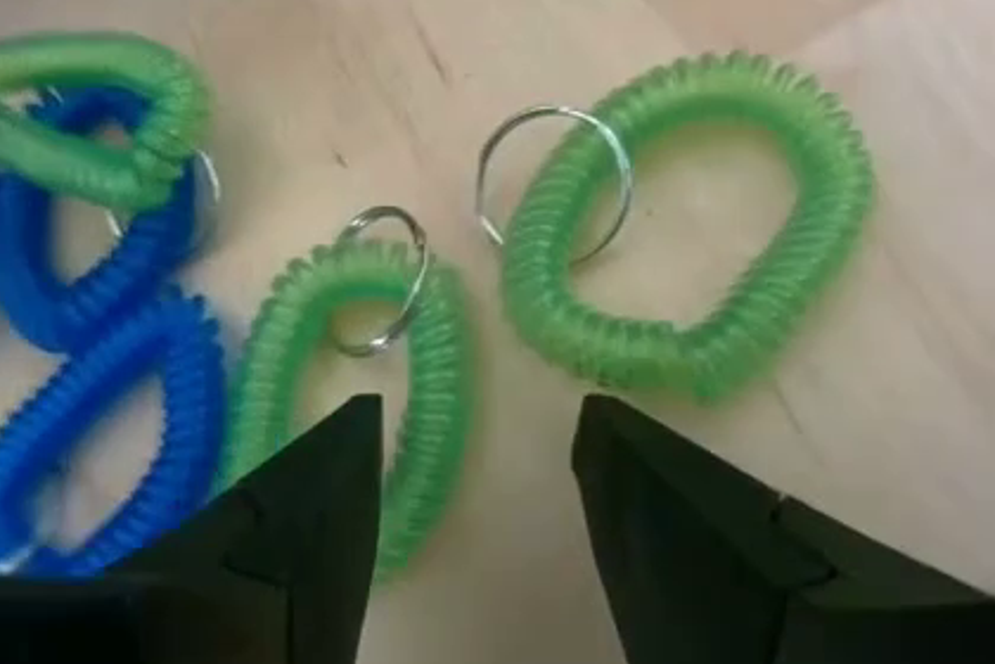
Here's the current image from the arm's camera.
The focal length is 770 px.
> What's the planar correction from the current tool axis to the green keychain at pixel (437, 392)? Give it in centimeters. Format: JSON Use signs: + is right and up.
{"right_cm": -0.7, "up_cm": 0.3}
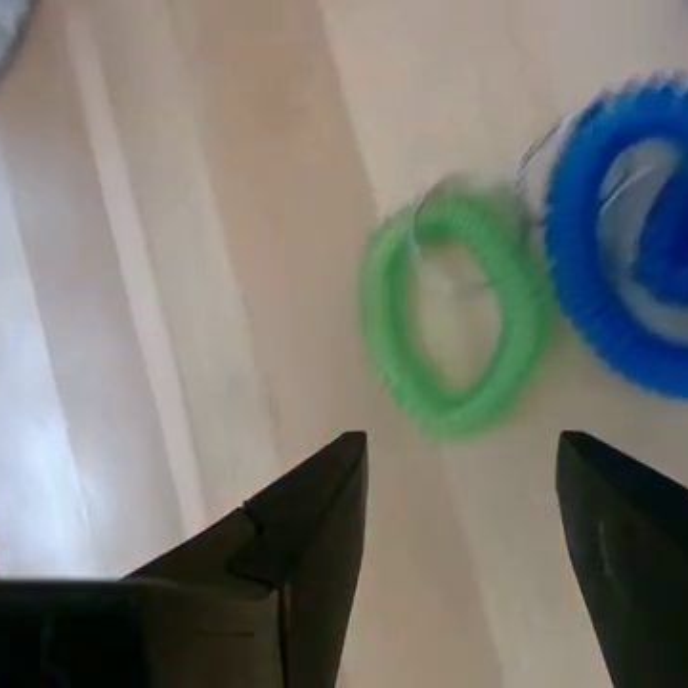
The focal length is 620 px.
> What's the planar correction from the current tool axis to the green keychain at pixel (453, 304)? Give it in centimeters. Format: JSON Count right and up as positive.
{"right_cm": 0.0, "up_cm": 1.5}
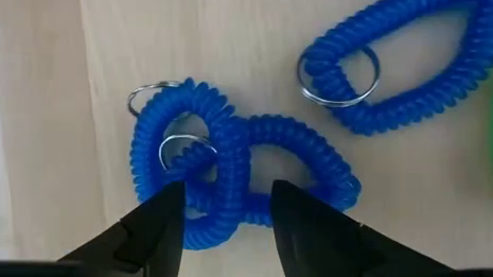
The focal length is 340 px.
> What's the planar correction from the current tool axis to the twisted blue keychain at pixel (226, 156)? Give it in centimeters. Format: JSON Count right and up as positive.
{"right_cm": -0.1, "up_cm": 1.2}
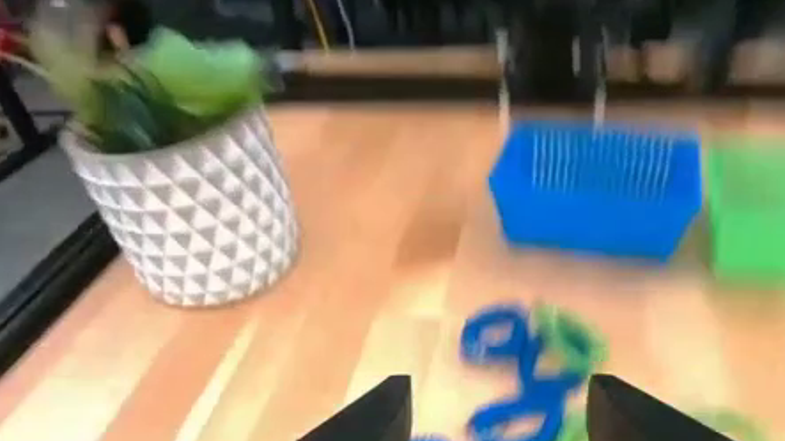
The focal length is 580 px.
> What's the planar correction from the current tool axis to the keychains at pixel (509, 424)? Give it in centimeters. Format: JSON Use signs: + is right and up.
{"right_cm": 2.2, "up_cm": -12.2}
